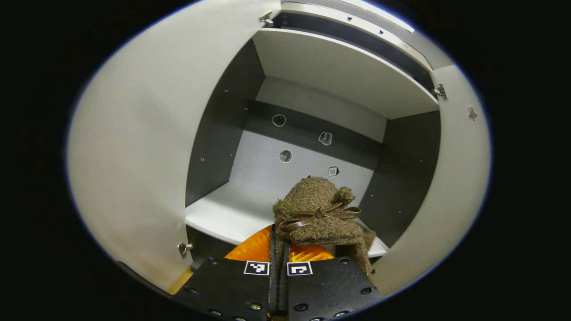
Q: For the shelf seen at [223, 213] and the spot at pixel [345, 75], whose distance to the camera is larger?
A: spot at pixel [345, 75]
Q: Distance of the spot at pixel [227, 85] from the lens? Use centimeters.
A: 21.0
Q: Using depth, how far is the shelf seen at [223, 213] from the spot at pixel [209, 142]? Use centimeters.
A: 16.0
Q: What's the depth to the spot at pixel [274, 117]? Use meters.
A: 0.443
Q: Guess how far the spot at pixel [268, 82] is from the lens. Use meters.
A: 0.417
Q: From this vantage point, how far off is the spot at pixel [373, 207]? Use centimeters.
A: 39.8
